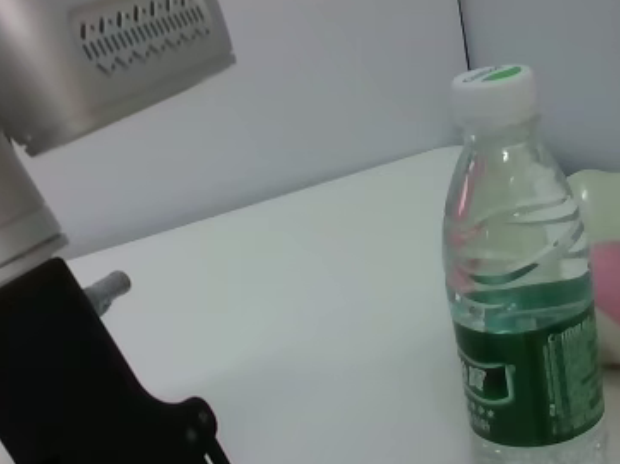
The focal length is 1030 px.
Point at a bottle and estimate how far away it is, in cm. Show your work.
Pixel: (519, 290)
Endpoints: (447, 289), (590, 275)
Apparent size = sqrt((590 - 447)^2 + (289 - 275)^2) = 144 px
True size: about 5.7 cm
Depth = focal length * true size / apparent size = 1030 * 5.7 / 144 = 40.8 cm
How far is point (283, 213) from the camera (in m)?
0.861
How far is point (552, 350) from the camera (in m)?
0.410
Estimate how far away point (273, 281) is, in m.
0.724
